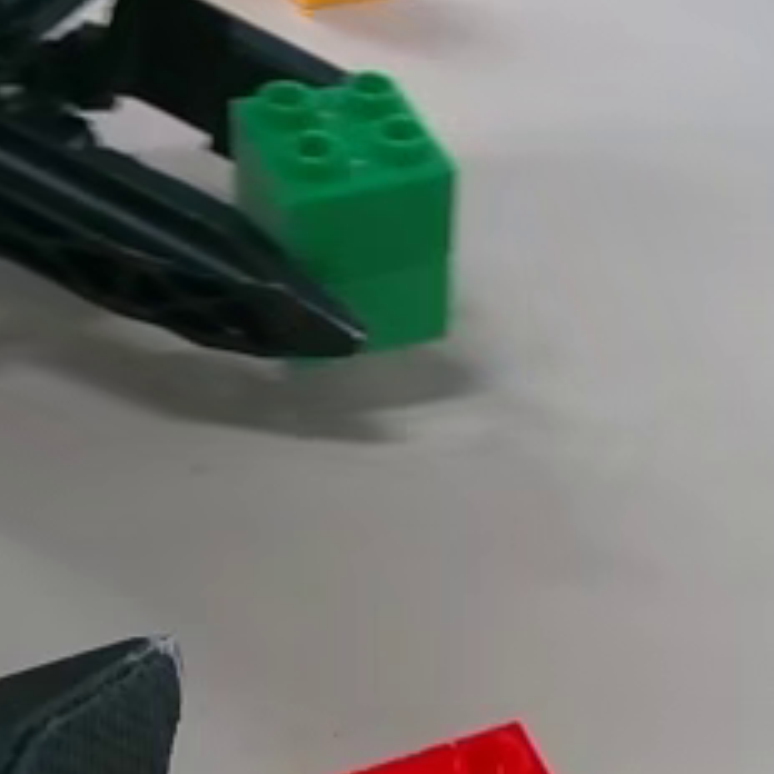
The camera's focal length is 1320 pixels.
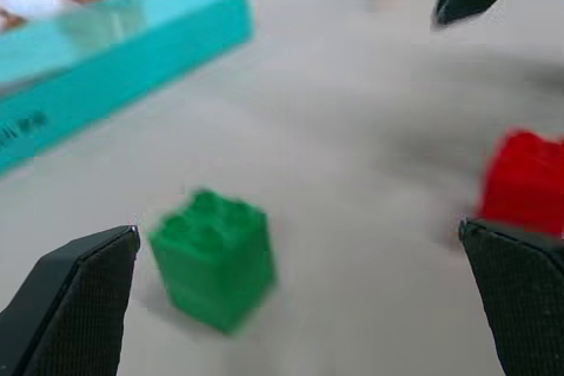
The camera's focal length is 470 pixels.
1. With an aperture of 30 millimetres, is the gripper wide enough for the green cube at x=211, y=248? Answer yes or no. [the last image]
No.
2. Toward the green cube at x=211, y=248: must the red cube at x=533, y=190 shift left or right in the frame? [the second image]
Left.
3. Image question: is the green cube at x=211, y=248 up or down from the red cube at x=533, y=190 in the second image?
Down.
